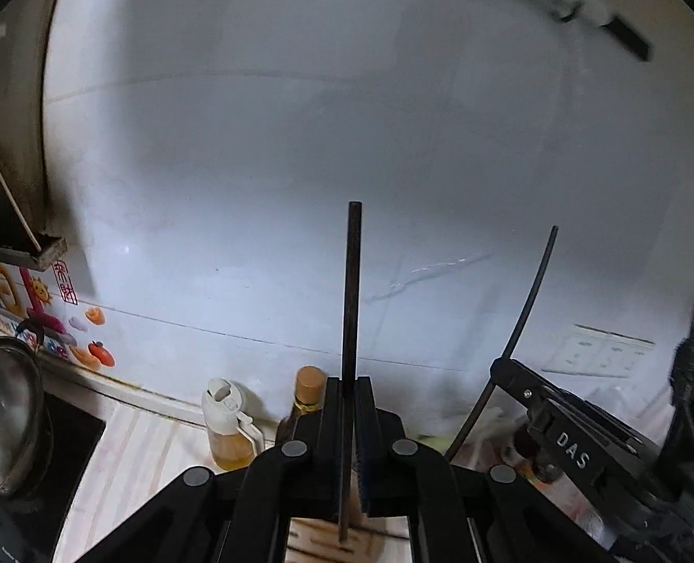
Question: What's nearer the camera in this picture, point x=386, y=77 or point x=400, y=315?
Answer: The closer one is point x=386, y=77.

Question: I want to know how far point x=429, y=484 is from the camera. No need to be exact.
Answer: The depth is 6 cm.

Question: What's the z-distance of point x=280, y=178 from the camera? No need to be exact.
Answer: Its depth is about 27 cm.

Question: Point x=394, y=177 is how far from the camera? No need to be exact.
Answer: Depth: 26 cm.

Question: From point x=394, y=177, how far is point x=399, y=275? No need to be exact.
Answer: Around 10 cm.

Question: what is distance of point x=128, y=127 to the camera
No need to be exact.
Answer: Looks like 23 cm.

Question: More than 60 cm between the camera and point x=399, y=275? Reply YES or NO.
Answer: NO

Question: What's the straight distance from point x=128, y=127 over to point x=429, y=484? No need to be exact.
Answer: The distance is about 36 cm.

